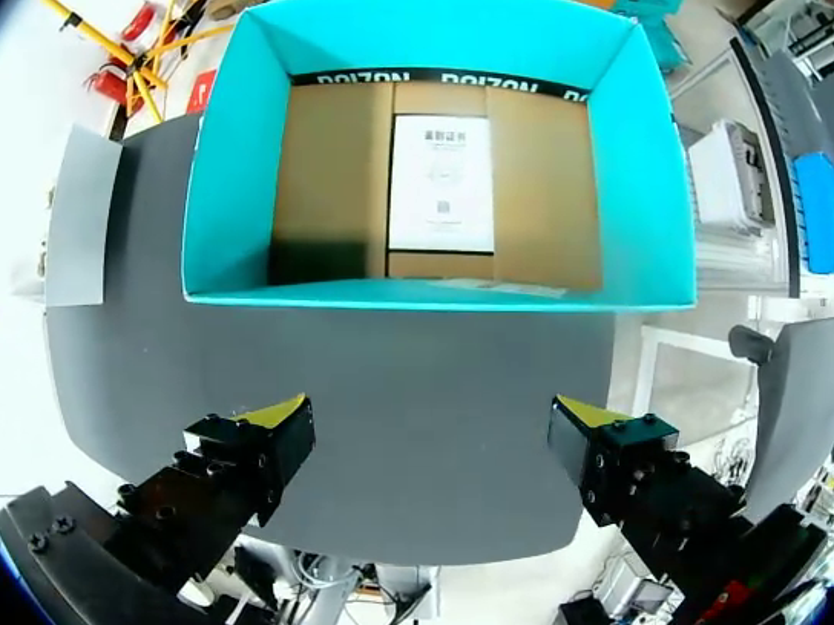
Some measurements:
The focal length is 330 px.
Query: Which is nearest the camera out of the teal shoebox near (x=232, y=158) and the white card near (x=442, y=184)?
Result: the teal shoebox
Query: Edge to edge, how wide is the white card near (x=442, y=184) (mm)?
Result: 115 mm
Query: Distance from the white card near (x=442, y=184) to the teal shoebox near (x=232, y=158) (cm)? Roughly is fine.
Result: 22 cm
